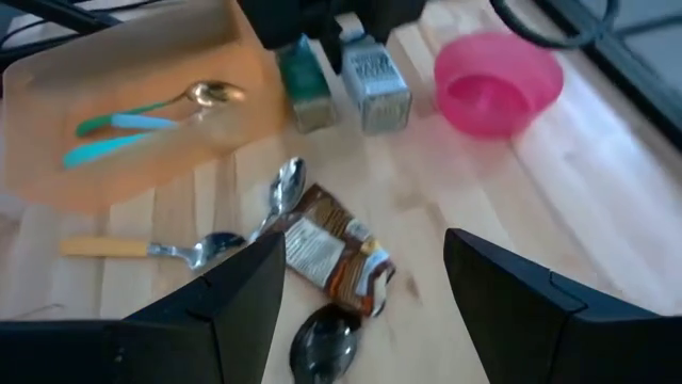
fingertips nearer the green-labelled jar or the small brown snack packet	the small brown snack packet
